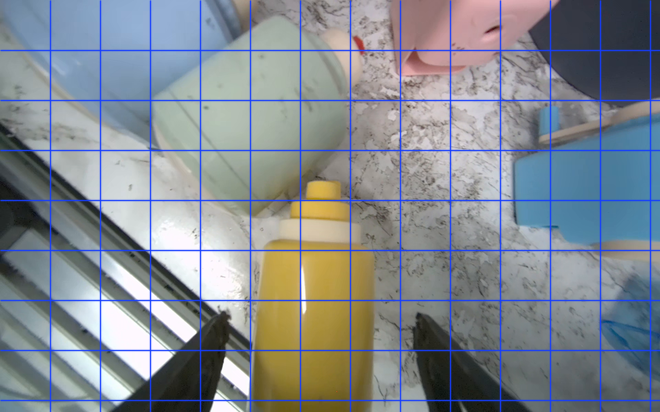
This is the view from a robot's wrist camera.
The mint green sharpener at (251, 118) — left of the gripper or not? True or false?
true
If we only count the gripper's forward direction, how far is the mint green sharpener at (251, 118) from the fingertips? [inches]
0.6 inches
